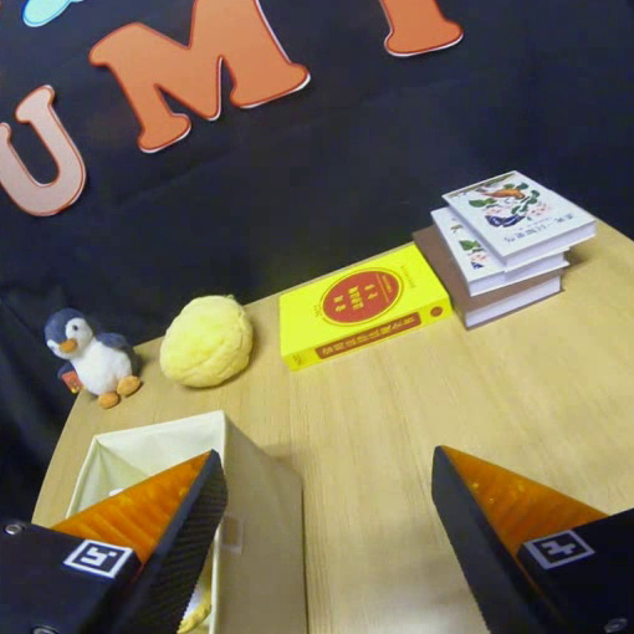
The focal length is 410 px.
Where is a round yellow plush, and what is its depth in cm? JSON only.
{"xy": [206, 339], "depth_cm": 58.6}
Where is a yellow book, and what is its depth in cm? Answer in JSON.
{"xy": [363, 305], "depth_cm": 59.5}
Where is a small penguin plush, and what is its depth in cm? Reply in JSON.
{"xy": [92, 354], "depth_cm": 65.5}
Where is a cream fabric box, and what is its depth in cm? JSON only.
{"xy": [260, 550], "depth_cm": 25.7}
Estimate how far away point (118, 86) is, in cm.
59.9
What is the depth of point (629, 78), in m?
0.56
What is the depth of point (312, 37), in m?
0.57
